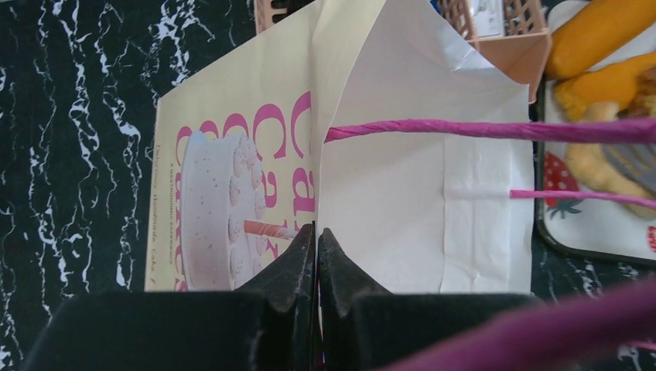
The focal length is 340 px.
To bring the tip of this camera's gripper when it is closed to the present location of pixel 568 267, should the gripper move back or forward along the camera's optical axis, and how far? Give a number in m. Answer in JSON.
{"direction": "forward", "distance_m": 0.256}

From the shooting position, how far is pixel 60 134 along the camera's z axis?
1.435ft

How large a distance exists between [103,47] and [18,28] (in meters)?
0.125

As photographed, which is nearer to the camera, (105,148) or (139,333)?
(139,333)

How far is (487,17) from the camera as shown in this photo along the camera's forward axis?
0.415 m

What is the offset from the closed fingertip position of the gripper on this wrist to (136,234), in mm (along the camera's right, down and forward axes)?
(-229, 38, 264)

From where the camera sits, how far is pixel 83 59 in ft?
1.504

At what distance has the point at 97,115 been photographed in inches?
17.42

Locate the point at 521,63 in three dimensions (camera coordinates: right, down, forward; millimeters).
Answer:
(247, -155, 408)

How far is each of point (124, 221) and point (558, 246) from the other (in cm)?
53.3

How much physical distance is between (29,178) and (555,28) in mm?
719

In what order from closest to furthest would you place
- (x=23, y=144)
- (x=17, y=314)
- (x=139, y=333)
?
(x=139, y=333)
(x=17, y=314)
(x=23, y=144)

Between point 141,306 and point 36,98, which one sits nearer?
point 141,306

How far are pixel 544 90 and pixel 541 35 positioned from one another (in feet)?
0.309

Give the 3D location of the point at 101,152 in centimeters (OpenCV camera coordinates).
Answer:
(-28.8, -4.7, 43.3)

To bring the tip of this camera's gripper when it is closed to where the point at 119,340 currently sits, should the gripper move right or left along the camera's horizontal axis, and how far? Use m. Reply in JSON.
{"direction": "left", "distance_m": 0.017}

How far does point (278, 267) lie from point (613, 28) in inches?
20.80

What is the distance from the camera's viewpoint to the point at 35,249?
1.343 feet

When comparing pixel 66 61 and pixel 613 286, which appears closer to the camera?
pixel 613 286

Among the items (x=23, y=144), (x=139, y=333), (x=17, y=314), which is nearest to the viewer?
(x=139, y=333)

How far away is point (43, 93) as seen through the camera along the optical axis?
449mm

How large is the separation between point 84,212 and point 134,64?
21.0 centimetres

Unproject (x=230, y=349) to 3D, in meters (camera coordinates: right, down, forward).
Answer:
(-0.008, 0.015, 0.031)

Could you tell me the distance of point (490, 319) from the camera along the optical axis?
0.104 ft

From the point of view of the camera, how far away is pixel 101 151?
43.3 cm

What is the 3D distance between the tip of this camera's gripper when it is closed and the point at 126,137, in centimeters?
39.4

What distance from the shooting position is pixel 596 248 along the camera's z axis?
404mm
